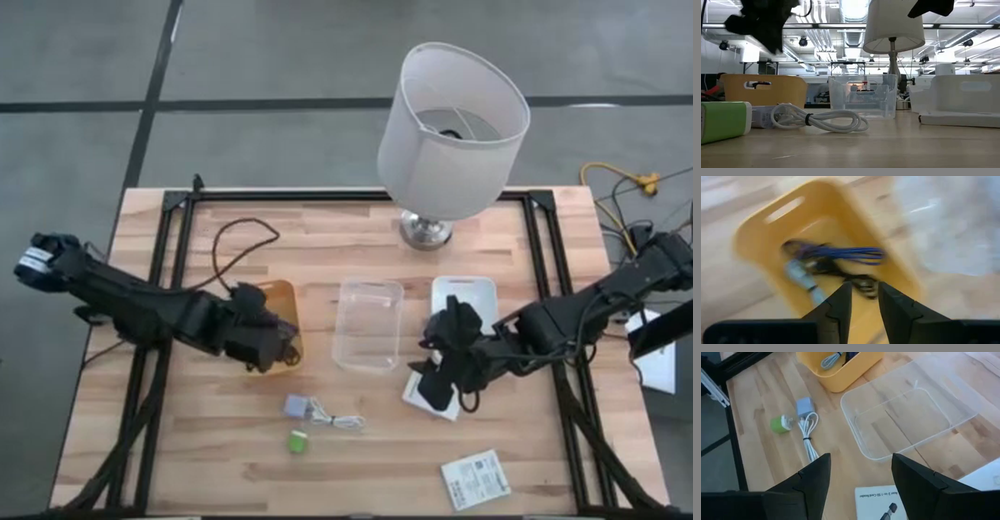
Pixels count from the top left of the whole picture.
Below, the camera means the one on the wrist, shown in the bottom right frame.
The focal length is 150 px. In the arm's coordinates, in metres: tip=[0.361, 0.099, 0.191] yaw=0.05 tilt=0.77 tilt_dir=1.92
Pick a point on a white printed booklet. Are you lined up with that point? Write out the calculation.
White printed booklet: pixel (881, 500)
Where the gripper would land if lowered straight down: (884, 482)
Error right in the image ≈ -0.008 m
Error up in the image ≈ -0.032 m
Image right, in the arm's axes = (cos(yaw), sin(yaw)) = (cos(0.05), sin(0.05)) = (0.999, 0.050)
Image up, in the arm's axes = (-sin(yaw), cos(yaw)) = (-0.050, 0.999)
Move = error right × image right + error up × image up = -0.008 × (0.999, 0.050) + (-0.032) × (-0.050, 0.999) = (-0.006, -0.032) m
New position = tip + move = (0.361, 0.099) + (-0.006, -0.032) = (0.355, 0.067) m
Distance to move = √((-0.006)² + (-0.032)²) = 0.033 m
Lined up (within 0.02 m)? 0.033 ≥ 0.02, so no
